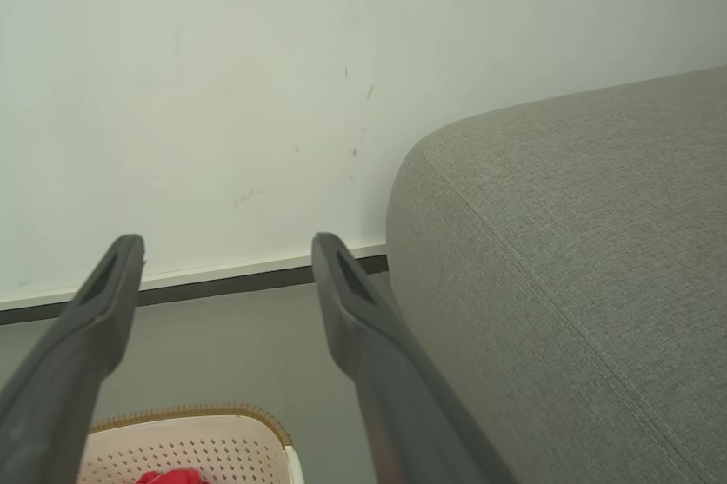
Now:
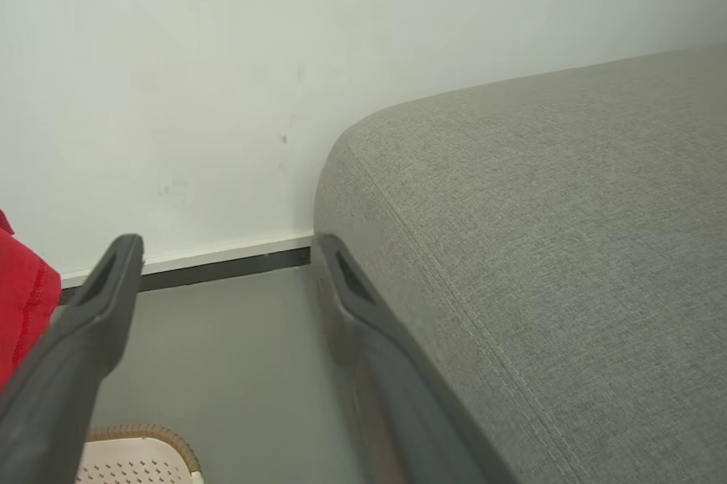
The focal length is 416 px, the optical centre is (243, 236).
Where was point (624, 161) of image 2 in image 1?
[692, 161]
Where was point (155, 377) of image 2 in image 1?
[233, 371]
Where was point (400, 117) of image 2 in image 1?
[473, 128]
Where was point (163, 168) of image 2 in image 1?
[244, 180]
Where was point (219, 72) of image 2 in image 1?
[298, 93]
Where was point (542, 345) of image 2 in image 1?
[616, 316]
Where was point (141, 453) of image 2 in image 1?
[233, 430]
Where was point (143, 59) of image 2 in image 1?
[231, 83]
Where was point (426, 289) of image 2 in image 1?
[506, 276]
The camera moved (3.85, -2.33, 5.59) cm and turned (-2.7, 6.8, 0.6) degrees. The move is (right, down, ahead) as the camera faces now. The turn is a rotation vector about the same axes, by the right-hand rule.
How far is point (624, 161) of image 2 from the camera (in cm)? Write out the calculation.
Same point in image 1: (692, 161)
Lens distortion: too large to triangulate
Estimated depth ≈ 28.1 cm
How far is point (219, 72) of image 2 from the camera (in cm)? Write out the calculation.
Same point in image 1: (298, 93)
Lens distortion: small
Without the rotation = (298, 93) rotated by (2.7, -6.8, -0.6) degrees = (247, 72)
Shift in x = 247 − 219 = 28 px
Pixels from centre = 247 − 243 = 4 px
Depth = (focal length × move right − pixels from centre × move ahead) ÷ shift = (416 × 3.85 − 4 × 5.59) ÷ 28 = (1601.6 − 22.36) ÷ 28 = 1579.24 ÷ 28 = 56.4 cm
